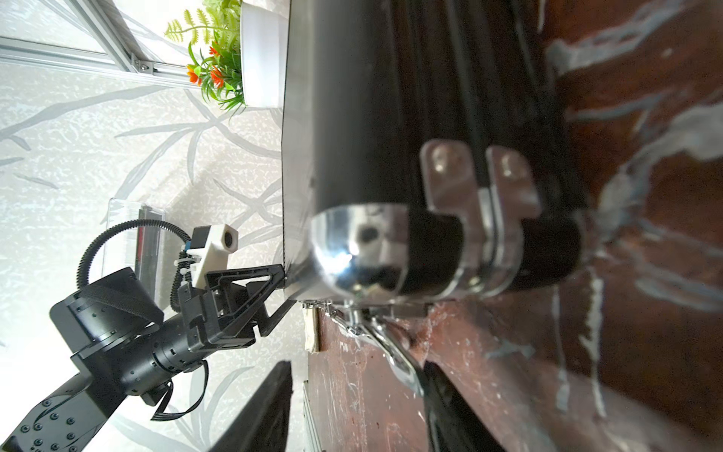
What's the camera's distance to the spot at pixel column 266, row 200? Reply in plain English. Around 674 millimetres.
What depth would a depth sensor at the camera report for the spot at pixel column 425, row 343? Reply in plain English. That's 138 millimetres.
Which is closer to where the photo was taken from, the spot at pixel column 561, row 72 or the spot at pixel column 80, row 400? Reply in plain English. The nearer one is the spot at pixel column 561, row 72.
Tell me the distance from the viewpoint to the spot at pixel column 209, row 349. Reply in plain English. The camera is 251 millimetres from the spot at pixel column 209, row 349.
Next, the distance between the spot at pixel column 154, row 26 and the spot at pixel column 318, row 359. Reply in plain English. Close to 685 millimetres.
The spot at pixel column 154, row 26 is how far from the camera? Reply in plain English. Somewhere near 504 millimetres.
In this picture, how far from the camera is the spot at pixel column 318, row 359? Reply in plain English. That's 465 millimetres.
